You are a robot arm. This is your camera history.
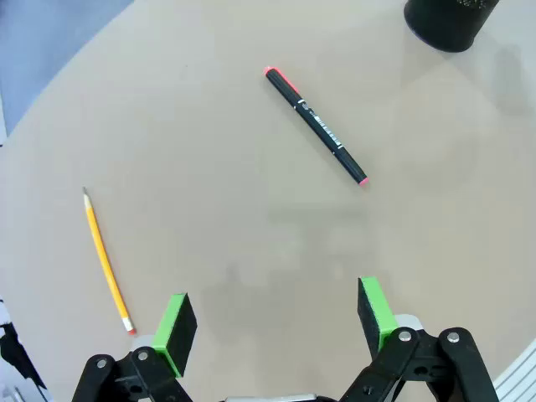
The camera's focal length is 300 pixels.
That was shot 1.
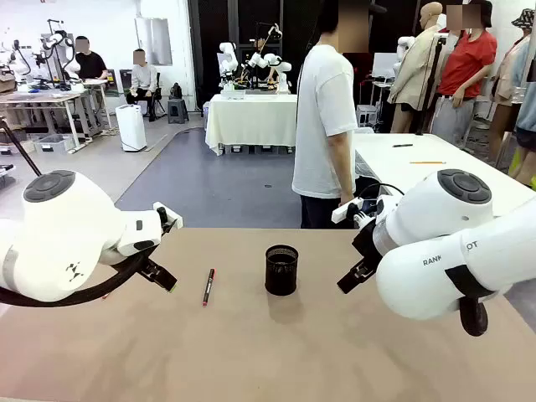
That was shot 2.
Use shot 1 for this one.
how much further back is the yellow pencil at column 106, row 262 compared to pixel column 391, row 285 37 mm.
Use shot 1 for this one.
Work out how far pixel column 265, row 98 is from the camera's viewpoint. 264 mm.
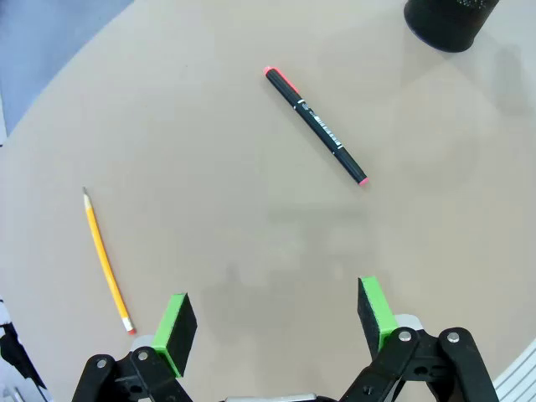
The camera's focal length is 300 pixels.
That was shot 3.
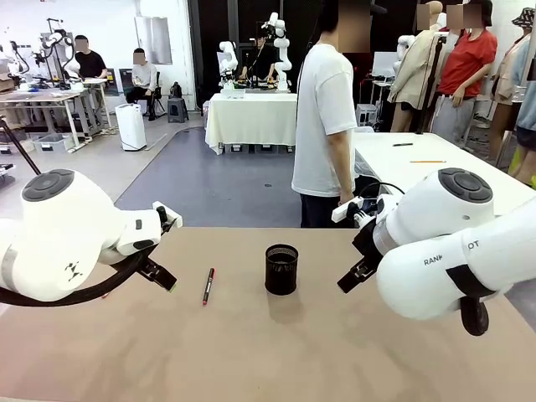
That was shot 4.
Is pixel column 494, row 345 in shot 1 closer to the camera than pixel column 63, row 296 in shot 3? Yes.
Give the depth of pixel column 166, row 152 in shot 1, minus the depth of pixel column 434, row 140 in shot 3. 37 mm.
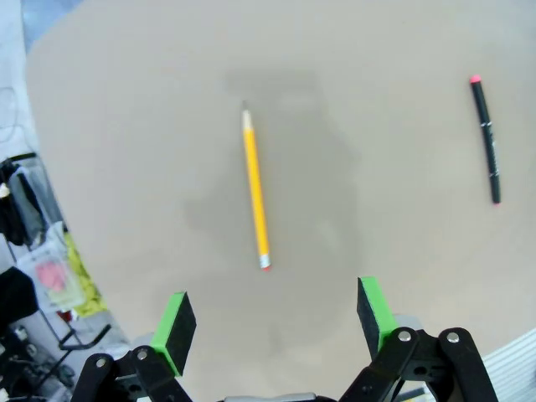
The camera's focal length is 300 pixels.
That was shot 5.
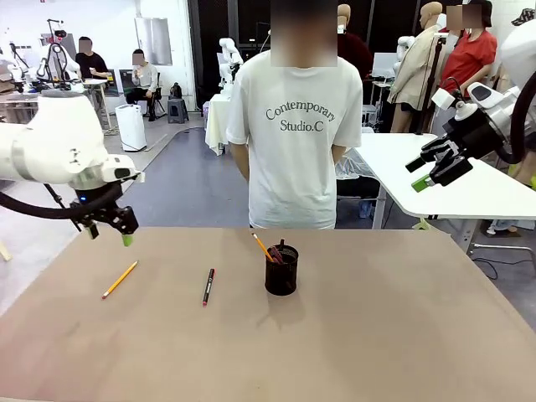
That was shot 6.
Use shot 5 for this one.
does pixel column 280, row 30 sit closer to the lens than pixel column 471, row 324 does Yes.
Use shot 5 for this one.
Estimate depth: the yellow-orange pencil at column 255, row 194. 275 mm.
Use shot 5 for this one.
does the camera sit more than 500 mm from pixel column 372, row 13 No.
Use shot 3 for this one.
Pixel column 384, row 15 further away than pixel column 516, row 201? Yes.
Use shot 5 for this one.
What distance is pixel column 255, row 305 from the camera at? 314 mm.
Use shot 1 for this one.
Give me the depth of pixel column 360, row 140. 248 mm.
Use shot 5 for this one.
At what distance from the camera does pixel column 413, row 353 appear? 89 mm.
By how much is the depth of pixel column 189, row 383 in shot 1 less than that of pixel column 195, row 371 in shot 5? 100 mm.
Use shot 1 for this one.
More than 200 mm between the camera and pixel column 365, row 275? Yes.
